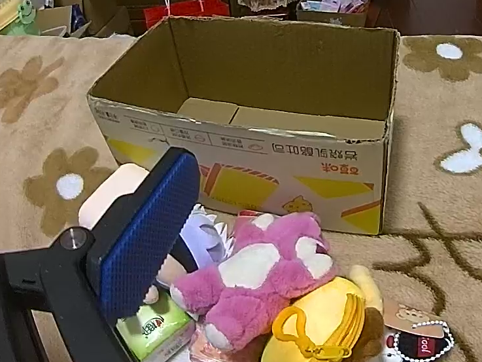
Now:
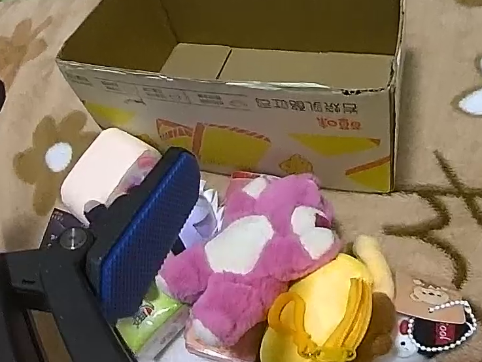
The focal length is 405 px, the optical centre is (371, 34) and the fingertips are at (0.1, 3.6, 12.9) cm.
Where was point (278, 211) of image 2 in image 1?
[284, 240]
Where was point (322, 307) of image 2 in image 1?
[321, 317]
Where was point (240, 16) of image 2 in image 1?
[249, 78]
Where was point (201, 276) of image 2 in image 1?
[214, 290]
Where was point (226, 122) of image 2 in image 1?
[242, 163]
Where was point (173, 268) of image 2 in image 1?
[189, 283]
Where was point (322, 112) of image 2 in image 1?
[327, 158]
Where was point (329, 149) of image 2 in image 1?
[329, 192]
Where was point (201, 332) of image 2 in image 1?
[213, 335]
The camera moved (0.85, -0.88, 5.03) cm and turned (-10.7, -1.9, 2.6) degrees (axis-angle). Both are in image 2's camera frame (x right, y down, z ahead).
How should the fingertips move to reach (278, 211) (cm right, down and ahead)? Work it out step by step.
In image 1: (284, 240)
Lens distortion: too large to triangulate
Depth ≈ 20.7 cm
Right of the camera ≈ -5.2 cm
Down from the camera ≈ 9.8 cm
From the fingertips = (right, down, depth) − fingertips = (-5.2, 9.8, 20.7) − (0.1, 3.6, 12.9) = (-5.3, 6.2, 7.8) cm
If I closed now, would that point be between the fingertips? no
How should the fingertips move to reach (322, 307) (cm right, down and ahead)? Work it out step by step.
In image 1: (321, 317)
Lens distortion: too large to triangulate
Depth ≈ 16.0 cm
Right of the camera ≈ -2.3 cm
Down from the camera ≈ 13.0 cm
From the fingertips = (right, down, depth) − fingertips = (-2.3, 13.0, 16.0) − (0.1, 3.6, 12.9) = (-2.4, 9.4, 3.1) cm
If I closed now, would that point be between the fingertips? no
